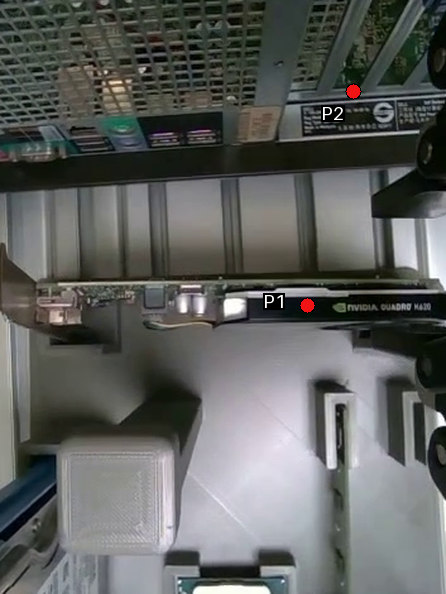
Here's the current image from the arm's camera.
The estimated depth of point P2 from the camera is 24.4 cm.
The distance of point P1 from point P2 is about 12.5 cm.
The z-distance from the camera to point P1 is 17.8 cm.
